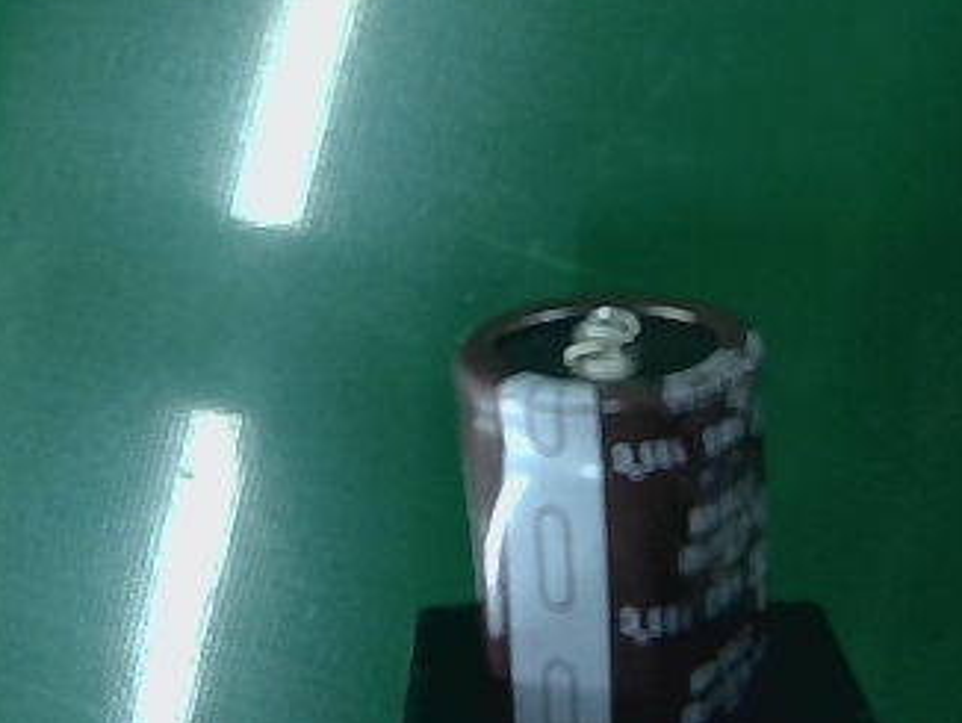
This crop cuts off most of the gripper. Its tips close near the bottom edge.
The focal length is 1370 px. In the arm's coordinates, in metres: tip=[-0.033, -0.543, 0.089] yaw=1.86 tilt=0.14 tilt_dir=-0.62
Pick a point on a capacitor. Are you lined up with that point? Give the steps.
Capacitor: at (609, 411)
Going straight down, the gripper lands at: (615, 692)
Offset right in the picture ~ -0.001 m
Offset up in the picture ~ 0.046 m
Picture right, in the arm's axes = (cos(yaw), sin(yaw)) = (cos(1.86), sin(1.86)) = (-0.285, 0.958)
Picture up, in the arm's axes = (-sin(yaw), cos(yaw)) = (-0.958, -0.285)
Move = offset right * picture right + offset up * picture up = -0.001 * (-0.285, 0.958) + 0.046 * (-0.958, -0.285) = (-0.044, -0.014) m
Target = tip + move = (-0.033, -0.543) + (-0.044, -0.014) = (-0.077, -0.557) m
Distance to move = sqrt((-0.044)**2 + (-0.014)**2) = 0.046 m
Lined up (within 0.02 m)? 0.046 >= 0.02, so no
